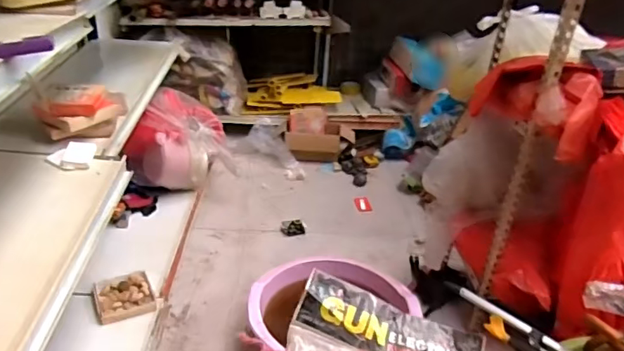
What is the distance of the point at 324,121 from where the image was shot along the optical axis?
219.1cm

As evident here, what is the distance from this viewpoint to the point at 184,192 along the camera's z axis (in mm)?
1669

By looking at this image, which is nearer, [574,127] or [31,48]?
[31,48]

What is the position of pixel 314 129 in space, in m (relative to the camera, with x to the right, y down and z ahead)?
(0.009, -0.193, 2.160)

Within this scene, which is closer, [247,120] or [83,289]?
[83,289]

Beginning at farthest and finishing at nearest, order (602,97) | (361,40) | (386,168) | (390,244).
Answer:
1. (361,40)
2. (386,168)
3. (390,244)
4. (602,97)

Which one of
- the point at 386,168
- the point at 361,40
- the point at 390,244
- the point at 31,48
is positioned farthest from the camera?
the point at 361,40

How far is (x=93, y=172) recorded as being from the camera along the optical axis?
1032 mm

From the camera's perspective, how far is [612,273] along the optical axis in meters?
1.133

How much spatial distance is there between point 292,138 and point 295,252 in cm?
61.1

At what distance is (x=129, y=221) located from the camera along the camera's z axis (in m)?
1.552

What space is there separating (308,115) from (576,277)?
4.314 ft

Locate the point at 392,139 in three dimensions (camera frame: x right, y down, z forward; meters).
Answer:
(0.349, -0.156, 2.240)

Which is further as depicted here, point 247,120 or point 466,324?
point 247,120

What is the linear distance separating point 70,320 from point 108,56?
1.130 metres

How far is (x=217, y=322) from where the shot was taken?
133.1cm

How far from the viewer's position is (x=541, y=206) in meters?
1.226

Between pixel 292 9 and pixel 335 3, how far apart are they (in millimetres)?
319

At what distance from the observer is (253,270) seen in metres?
1.567

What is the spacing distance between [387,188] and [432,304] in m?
0.632

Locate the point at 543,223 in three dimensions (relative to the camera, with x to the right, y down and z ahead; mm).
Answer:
(541, 113, 1220)

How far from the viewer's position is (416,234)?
174.2 centimetres

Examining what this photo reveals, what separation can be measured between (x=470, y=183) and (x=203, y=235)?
34.23 inches
